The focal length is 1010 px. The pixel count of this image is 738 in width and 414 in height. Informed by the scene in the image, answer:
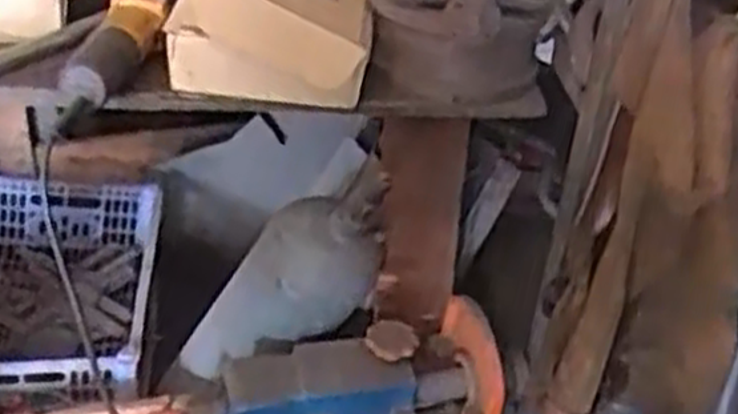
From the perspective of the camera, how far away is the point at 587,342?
1076 mm

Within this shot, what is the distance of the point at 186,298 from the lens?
2.170m

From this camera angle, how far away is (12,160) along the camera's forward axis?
2.039 metres

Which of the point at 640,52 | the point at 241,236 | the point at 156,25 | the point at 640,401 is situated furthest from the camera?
the point at 241,236

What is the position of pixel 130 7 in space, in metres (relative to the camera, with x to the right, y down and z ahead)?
(-0.270, -0.228, 1.161)

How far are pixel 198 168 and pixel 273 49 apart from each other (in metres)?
0.941

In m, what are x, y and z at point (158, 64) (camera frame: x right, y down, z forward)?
(-0.231, -0.158, 1.126)

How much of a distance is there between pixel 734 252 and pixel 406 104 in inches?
16.12

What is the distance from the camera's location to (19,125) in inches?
79.06

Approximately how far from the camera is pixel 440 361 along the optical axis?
1.398 meters

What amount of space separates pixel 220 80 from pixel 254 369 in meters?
0.408

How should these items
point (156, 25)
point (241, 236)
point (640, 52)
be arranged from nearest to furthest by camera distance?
point (640, 52), point (156, 25), point (241, 236)

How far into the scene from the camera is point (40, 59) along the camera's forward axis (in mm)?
1138

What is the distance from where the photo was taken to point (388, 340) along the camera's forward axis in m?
1.284

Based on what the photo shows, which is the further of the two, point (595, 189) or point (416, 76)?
point (416, 76)

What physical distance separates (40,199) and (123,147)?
11.73 inches

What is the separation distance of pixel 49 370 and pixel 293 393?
40.4cm

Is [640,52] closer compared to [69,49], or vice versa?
[640,52]

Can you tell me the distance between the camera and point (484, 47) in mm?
1154

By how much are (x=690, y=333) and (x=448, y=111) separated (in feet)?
1.262

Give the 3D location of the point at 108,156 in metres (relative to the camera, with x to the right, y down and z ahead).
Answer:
(-0.516, -0.102, 2.050)

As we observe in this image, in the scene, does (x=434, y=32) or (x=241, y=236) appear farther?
(x=241, y=236)

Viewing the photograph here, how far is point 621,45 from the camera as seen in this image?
3.458ft
